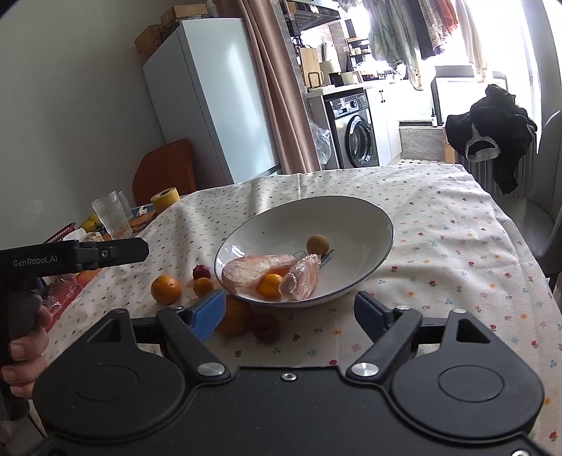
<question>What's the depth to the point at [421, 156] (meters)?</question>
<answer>2.447</answer>
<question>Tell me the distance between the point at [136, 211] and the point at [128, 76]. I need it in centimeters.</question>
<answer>97.7</answer>
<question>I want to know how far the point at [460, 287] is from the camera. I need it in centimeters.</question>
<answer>20.8</answer>
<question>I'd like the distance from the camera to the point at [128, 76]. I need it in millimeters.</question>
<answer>1101</answer>
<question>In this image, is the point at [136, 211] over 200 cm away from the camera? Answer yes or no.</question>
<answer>no</answer>
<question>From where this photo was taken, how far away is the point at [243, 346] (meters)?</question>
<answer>0.226</answer>
